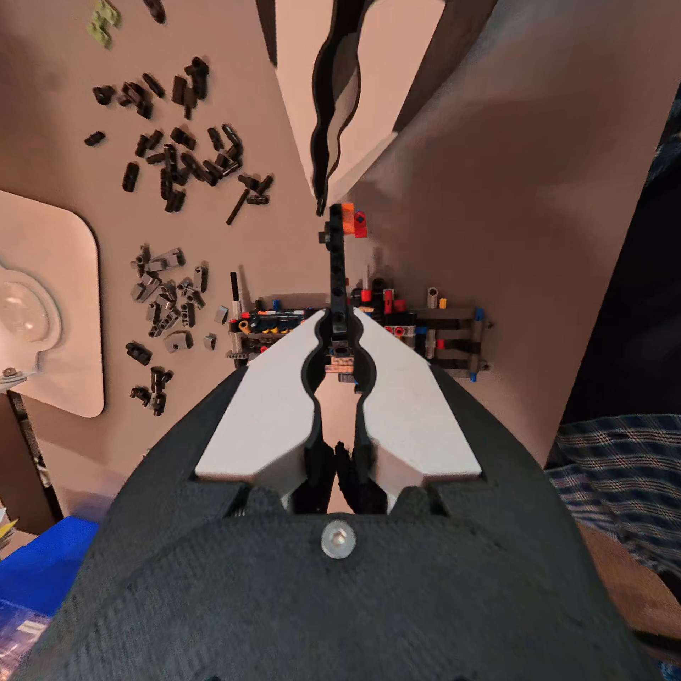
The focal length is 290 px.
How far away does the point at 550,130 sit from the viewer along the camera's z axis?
0.179m

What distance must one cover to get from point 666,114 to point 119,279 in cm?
42.0

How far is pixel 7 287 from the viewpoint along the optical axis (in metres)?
0.285

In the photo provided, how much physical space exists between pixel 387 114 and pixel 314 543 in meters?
0.153

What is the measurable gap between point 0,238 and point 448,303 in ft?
1.394

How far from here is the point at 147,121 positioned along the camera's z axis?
0.223 meters

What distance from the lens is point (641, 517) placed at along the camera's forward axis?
0.230 metres

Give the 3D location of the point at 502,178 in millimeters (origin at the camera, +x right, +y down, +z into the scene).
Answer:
(108, -108, 191)

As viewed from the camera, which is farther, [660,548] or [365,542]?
[660,548]

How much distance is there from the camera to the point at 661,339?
179 millimetres

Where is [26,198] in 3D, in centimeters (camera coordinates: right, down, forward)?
(-28.5, -12.9, 25.9)

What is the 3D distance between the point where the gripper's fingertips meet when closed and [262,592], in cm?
12.1

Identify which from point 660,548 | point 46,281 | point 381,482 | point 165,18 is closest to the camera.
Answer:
point 381,482

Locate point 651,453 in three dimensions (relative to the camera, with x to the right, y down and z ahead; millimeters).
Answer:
(213, 78, 196)

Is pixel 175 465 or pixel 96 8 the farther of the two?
pixel 96 8

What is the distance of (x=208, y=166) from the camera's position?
21.9 cm

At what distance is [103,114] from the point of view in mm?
227

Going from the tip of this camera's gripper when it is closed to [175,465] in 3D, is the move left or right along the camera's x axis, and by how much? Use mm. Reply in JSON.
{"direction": "left", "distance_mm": 38}

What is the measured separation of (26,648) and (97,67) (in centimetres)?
51.6

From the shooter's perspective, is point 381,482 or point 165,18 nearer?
point 381,482

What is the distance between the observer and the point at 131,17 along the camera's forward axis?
203 mm

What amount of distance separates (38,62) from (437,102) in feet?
1.012

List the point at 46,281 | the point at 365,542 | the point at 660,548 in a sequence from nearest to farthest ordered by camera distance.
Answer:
the point at 365,542 < the point at 660,548 < the point at 46,281

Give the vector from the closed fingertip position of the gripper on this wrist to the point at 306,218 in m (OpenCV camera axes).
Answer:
(-0.027, -0.079, 0.071)

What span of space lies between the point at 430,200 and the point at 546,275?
99mm

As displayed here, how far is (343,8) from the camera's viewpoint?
4.21 inches

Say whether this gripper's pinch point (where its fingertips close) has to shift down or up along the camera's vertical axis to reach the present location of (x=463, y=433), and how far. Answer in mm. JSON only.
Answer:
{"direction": "down", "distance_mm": 39}
